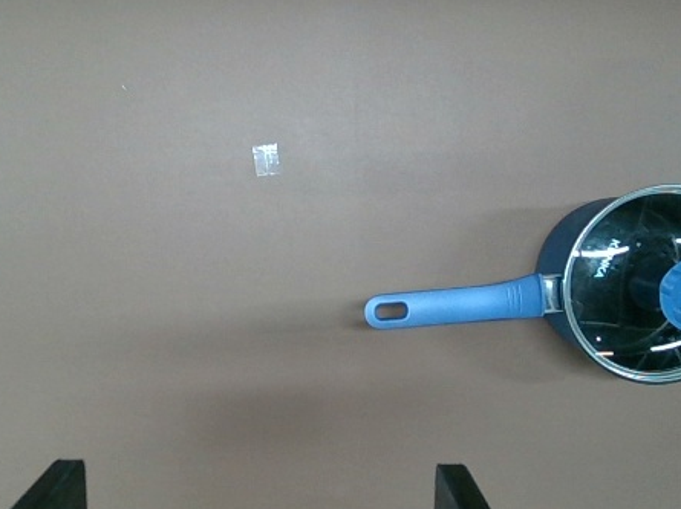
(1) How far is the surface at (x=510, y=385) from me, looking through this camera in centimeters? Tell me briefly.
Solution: Close to 61.2 cm.
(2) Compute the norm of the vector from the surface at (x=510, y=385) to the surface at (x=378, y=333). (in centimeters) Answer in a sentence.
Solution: It comes to 14.4 cm.
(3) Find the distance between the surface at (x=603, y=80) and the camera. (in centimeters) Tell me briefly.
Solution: About 59.4 cm.
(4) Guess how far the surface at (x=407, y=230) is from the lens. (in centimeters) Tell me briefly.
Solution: Approximately 59.6 cm.
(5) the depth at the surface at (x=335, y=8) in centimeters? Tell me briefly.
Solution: Roughly 57.7 cm from the viewpoint.
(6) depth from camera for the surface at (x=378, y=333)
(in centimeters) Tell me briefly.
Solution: Close to 60.2 cm.
